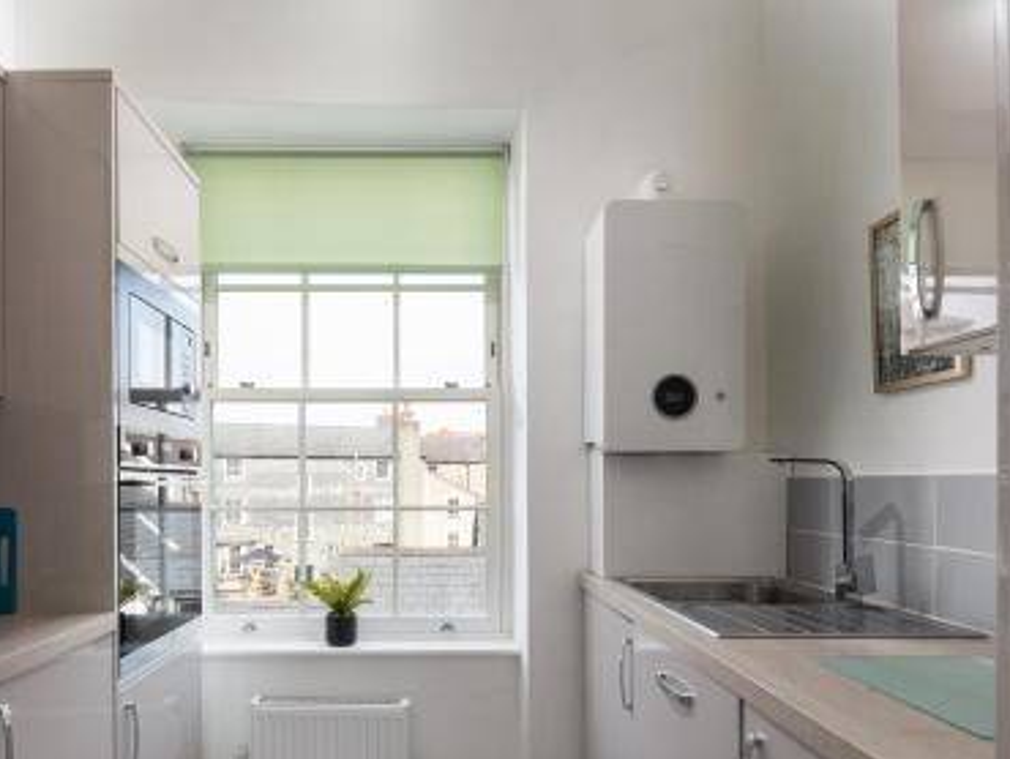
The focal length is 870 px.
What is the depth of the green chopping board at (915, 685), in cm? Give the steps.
Opposite edges: (823, 658), (993, 736)
Real span: about 27.8 cm
Apparent span = sqrt((993 - 823)^2 + (736 - 658)^2) = 187 px
Distance from the camera = focal length * real span / apparent span = 870 * 27.8 / 187 = 129.3 cm
